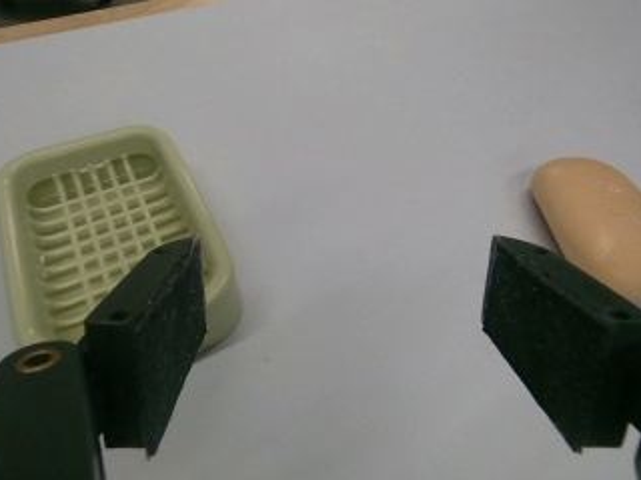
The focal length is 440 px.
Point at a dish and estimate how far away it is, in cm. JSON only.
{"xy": [107, 235], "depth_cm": 20.5}
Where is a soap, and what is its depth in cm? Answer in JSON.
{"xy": [609, 229], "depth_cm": 21.0}
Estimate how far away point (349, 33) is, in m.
0.368
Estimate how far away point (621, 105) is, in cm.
31.9
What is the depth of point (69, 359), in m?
0.064
